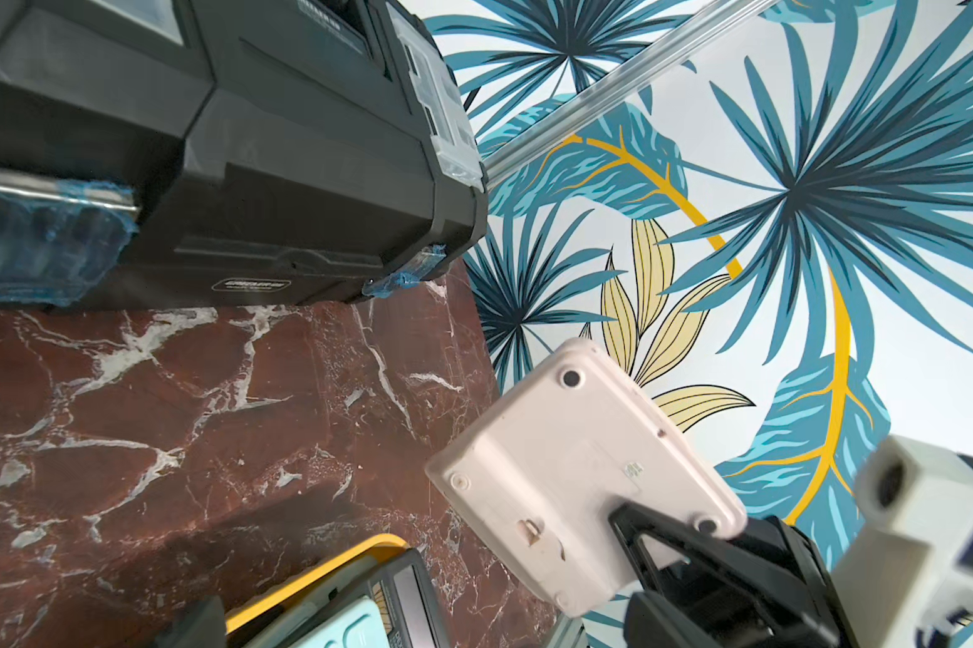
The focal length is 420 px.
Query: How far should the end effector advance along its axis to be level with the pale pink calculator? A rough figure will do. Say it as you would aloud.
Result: eleven centimetres
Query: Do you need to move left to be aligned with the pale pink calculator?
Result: no
